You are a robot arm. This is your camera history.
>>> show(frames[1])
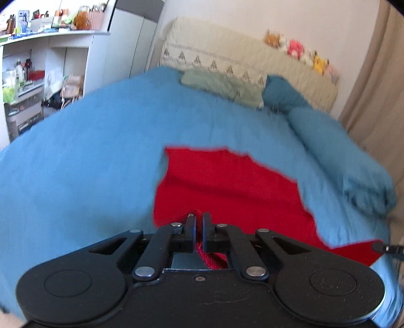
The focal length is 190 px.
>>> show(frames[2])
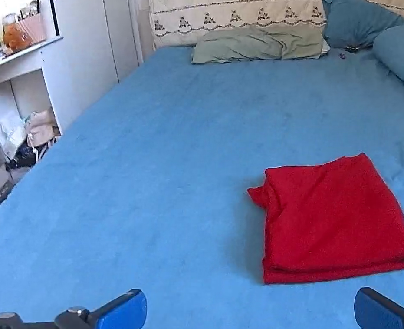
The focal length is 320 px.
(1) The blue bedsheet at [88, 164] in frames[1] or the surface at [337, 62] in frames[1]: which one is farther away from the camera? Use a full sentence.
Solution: Between the blue bedsheet at [88, 164] in frames[1] and the surface at [337, 62] in frames[1], the one lying at greater depth is the surface at [337, 62] in frames[1].
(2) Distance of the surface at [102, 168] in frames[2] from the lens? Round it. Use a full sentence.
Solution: The distance between the camera and the surface at [102, 168] in frames[2] comes out to 0.73m.
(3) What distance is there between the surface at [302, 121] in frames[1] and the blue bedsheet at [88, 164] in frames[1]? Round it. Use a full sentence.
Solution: The Euclidean distance from the surface at [302, 121] in frames[1] to the blue bedsheet at [88, 164] in frames[1] measures 1.16m.
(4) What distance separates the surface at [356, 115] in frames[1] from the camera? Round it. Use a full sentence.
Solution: From where the picture was taken, the surface at [356, 115] in frames[1] is about 1.05m away.
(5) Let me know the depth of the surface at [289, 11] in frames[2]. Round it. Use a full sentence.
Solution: Seen from the camera, the surface at [289, 11] in frames[2] lies at a depth of 1.63m.
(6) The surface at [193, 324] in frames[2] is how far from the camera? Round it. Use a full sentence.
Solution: The estimated depth of the surface at [193, 324] in frames[2] from the camera is 0.35m.
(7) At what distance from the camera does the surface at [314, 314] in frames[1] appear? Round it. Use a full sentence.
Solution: The camera depth at the surface at [314, 314] in frames[1] is 0.04m.
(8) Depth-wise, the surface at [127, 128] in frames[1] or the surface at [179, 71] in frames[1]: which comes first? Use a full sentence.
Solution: Of the surface at [127, 128] in frames[1] and the surface at [179, 71] in frames[1], nearest the camera position is the surface at [127, 128] in frames[1].
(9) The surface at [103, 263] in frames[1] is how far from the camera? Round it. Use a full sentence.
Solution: The camera depth at the surface at [103, 263] in frames[1] is 0.06m.
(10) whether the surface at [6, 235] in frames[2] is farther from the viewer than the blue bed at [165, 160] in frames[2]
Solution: no
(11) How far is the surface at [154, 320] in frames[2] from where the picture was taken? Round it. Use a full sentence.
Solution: The distance from the camera to the surface at [154, 320] in frames[2] is 0.37m.
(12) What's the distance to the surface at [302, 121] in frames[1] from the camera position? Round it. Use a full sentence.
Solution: The surface at [302, 121] in frames[1] sits 1.03m from the camera.
